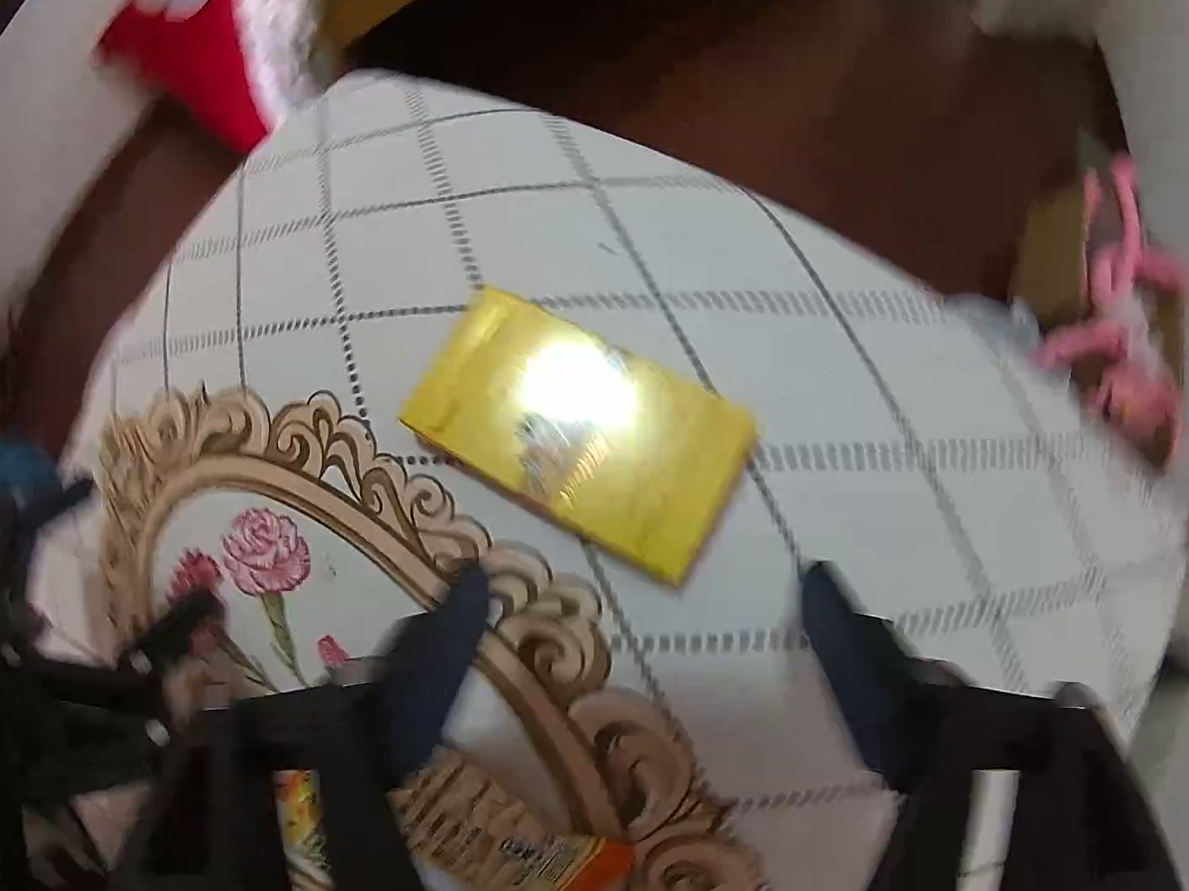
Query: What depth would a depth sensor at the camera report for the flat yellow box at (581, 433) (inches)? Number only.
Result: 6.0
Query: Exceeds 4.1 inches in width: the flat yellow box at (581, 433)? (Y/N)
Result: N
